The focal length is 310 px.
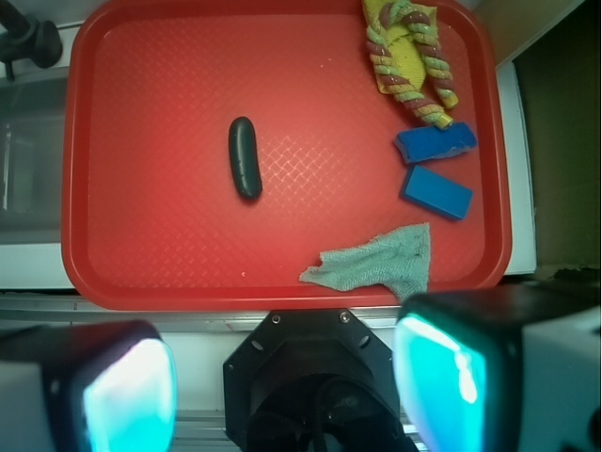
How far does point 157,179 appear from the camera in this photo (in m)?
0.282

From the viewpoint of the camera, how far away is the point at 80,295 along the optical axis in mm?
276

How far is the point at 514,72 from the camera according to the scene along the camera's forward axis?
297mm

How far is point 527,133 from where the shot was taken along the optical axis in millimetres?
294

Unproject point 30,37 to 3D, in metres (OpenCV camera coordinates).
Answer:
(-0.240, -0.182, 0.258)

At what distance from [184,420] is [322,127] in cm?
29.4

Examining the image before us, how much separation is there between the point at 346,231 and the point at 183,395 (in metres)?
0.207

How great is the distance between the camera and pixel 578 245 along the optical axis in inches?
9.69

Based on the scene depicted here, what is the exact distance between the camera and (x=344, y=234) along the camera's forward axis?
0.281 metres

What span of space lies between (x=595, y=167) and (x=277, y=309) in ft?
0.946

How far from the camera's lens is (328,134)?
0.286 m

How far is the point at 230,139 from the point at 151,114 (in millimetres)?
87

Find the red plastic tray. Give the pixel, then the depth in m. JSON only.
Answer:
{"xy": [140, 245], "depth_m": 0.279}

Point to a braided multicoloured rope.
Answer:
[384,65]

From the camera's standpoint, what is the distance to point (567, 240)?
0.845ft

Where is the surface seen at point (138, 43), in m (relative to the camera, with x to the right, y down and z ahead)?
(-0.144, -0.183, 0.290)

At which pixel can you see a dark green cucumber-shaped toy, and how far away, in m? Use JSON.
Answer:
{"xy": [245, 157], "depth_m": 0.264}
